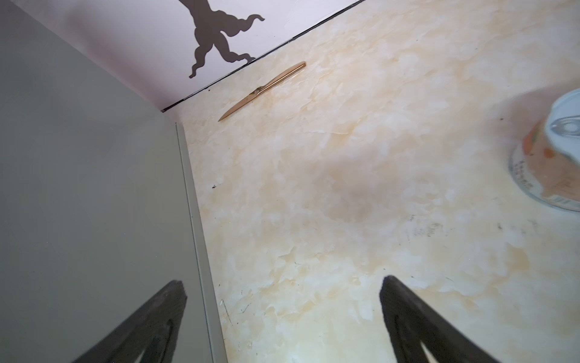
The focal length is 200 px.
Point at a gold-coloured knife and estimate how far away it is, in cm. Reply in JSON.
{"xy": [297, 67], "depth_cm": 40.5}
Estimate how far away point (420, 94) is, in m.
0.27
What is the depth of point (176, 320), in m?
0.09
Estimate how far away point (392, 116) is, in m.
0.28
